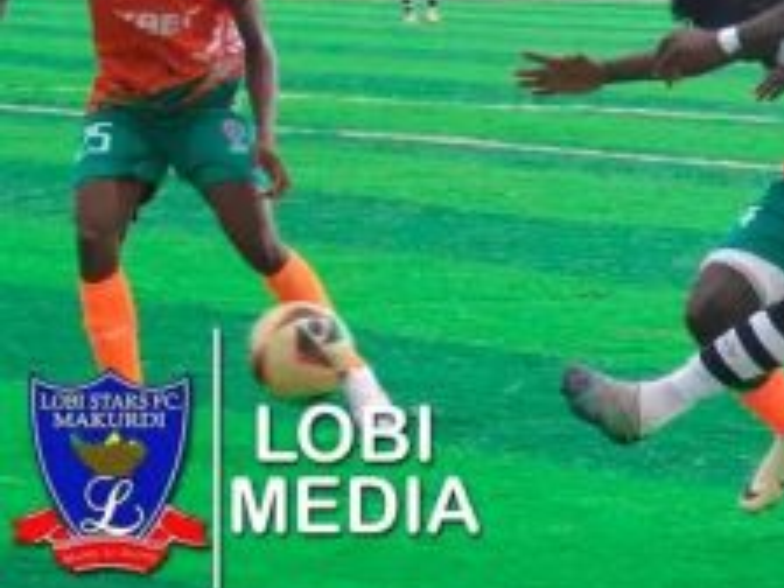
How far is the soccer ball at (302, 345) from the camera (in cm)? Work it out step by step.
Edge pixels: (249, 349), (354, 349)
Real size ≈ 30.7 cm
Size in the image = 354 - 249 = 105 px
Focal length ≈ 3630 px
Depth = focal length × real size / size in the image = 3630 × 30.7 / 105 = 1061.3 cm
